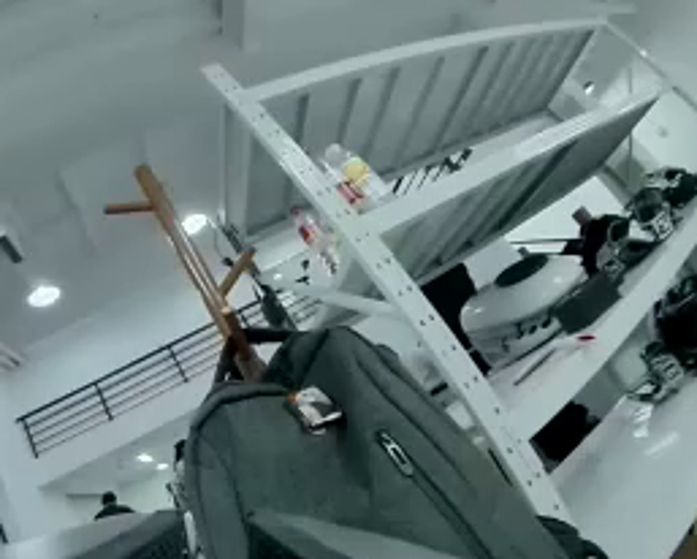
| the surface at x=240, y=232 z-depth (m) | 1.34 |
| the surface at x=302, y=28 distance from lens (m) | 2.08 |
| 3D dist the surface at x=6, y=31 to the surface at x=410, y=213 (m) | 1.61 |
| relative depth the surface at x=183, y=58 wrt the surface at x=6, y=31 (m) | 0.67 |
